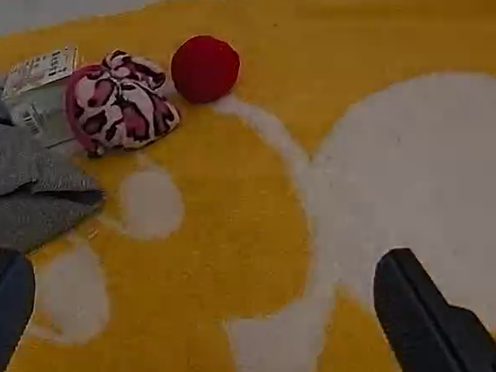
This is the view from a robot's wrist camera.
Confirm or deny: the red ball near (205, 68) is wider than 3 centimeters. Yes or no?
Yes
